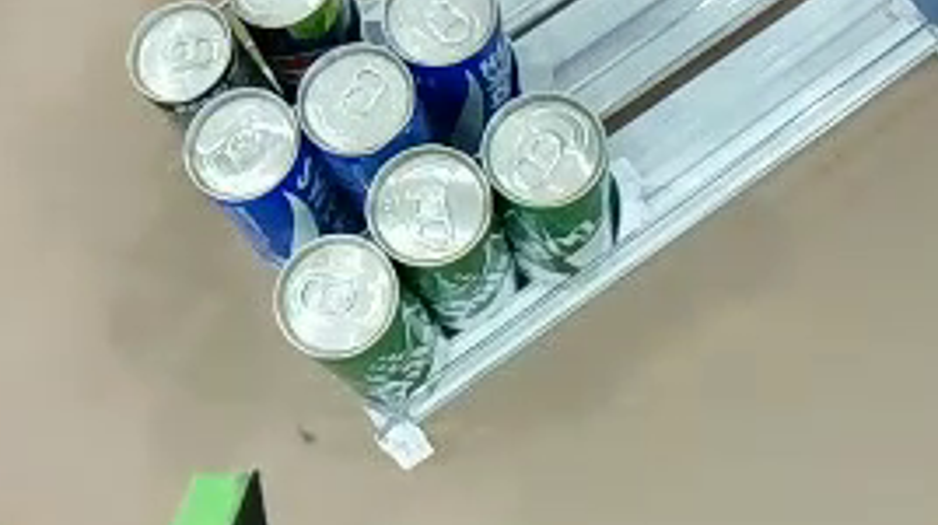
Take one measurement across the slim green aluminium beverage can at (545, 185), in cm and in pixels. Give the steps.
Actual size ≈ 4.4 cm
Opposite edges: (504, 200), (606, 164)
Apparent size = √((606 − 504)² + (200 − 164)²) = 108 px
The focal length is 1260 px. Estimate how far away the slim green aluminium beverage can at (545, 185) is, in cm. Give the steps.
Distance = focal length × actual size ÷ apparent size = 1260 × 4.4 ÷ 108 = 51.3 cm
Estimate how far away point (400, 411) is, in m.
0.608
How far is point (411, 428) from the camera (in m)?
0.609
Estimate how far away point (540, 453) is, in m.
0.613
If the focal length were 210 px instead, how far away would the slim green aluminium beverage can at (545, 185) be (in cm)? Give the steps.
Distance = focal length × actual size ÷ apparent size = 210 × 4.4 ÷ 108 = 8.6 cm
